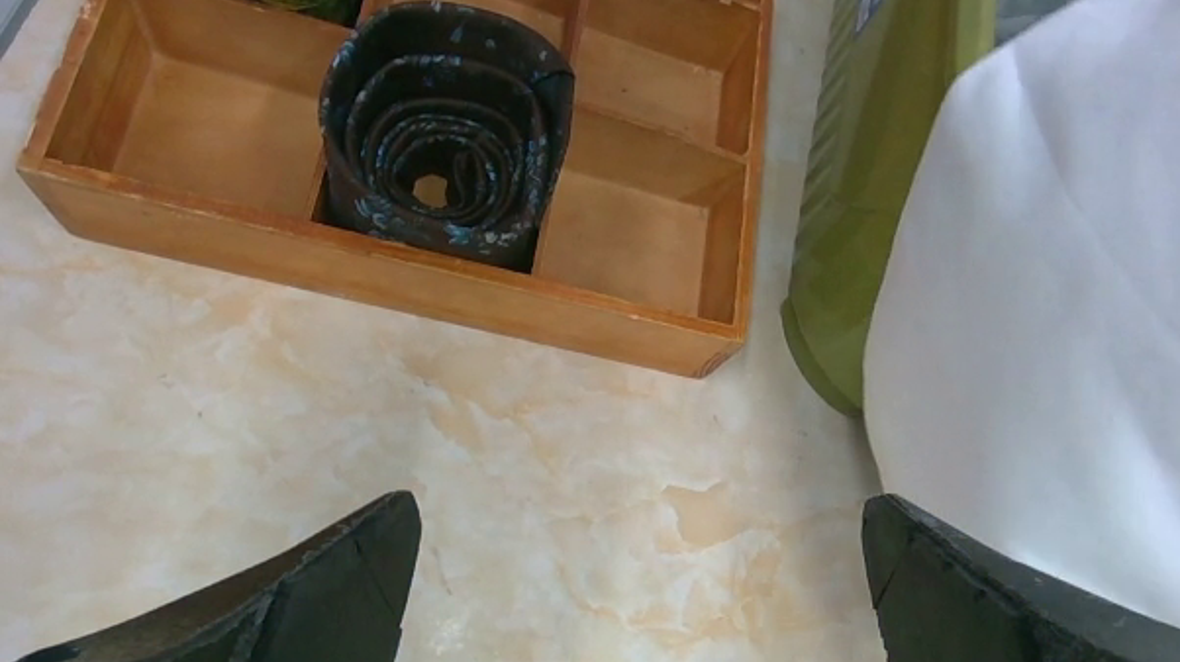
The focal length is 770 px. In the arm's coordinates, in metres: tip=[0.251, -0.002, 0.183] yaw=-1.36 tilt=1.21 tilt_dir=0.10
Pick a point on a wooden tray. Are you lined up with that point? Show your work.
Wooden tray: at (177, 141)
Going straight down, the gripper lands at: (524, 596)
Error right in the picture ~ -0.153 m
Error up in the picture ~ 0.174 m
Picture right, in the arm's axes = (cos(yaw), sin(yaw)) = (cos(-1.36), sin(-1.36)) = (0.209, -0.978)
Picture up, in the arm's axes = (-sin(yaw), cos(yaw)) = (0.978, 0.209)
Move = error right * picture right + error up * picture up = -0.153 * (0.209, -0.978) + 0.174 * (0.978, 0.209) = (0.138, 0.186) m
Target = tip + move = (0.251, -0.002) + (0.138, 0.186) = (0.389, 0.184) m
Length of the move = sqrt(0.138**2 + 0.186**2) = 0.232 m
Lined up (within 0.02 m)? 0.232 >= 0.02, so no
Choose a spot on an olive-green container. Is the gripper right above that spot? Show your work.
Olive-green container: at (916, 4)
Going straight down, the gripper lands at: (524, 596)
Error right in the picture ~ 0.115 m
Error up in the picture ~ 0.204 m
Picture right, in the arm's axes = (cos(yaw), sin(yaw)) = (cos(-1.36), sin(-1.36)) = (0.209, -0.978)
Picture up, in the arm's axes = (-sin(yaw), cos(yaw)) = (0.978, 0.209)
Move = error right * picture right + error up * picture up = 0.115 * (0.209, -0.978) + 0.204 * (0.978, 0.209) = (0.224, -0.070) m
Target = tip + move = (0.251, -0.002) + (0.224, -0.070) = (0.475, -0.072) m
Length of the move = sqrt(0.224**2 + (-0.070)**2) = 0.235 m
Lined up (within 0.02 m)? 0.235 >= 0.02, so no
